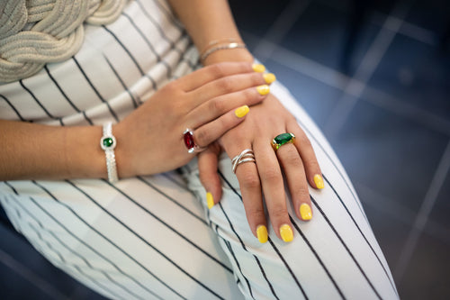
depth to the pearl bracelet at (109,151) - 42.0 centimetres
